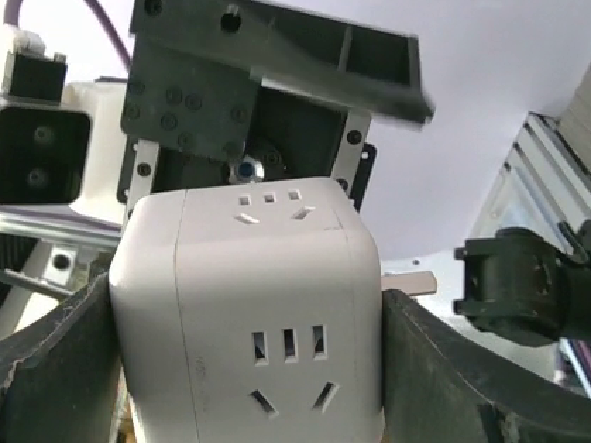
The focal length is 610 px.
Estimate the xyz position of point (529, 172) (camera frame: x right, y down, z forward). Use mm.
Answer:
(282, -59, 751)

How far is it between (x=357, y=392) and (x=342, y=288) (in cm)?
2.4

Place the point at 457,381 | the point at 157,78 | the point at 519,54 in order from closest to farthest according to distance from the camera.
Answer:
the point at 457,381 → the point at 157,78 → the point at 519,54

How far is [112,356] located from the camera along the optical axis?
129 mm

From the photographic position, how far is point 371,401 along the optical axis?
0.434 feet

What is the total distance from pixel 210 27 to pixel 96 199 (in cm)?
9.7

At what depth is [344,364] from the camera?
0.129m

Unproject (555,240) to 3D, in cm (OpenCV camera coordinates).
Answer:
(28.0, 2.1, 67.4)

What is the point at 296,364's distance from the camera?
128 mm

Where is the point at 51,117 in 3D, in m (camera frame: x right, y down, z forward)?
(-0.098, -0.041, 0.238)

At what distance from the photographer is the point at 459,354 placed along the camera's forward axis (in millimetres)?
97

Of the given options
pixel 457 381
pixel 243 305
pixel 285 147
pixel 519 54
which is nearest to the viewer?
pixel 457 381

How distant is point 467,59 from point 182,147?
1.930 ft

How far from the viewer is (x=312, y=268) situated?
0.125 m

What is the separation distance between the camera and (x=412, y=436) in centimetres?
11.5

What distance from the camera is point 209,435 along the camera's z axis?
132mm

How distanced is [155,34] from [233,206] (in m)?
0.096

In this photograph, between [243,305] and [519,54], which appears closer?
[243,305]

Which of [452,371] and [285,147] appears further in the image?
[285,147]

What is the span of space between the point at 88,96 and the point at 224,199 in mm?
130

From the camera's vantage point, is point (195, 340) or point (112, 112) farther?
point (112, 112)

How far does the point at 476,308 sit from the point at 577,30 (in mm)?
413

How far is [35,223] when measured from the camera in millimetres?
765
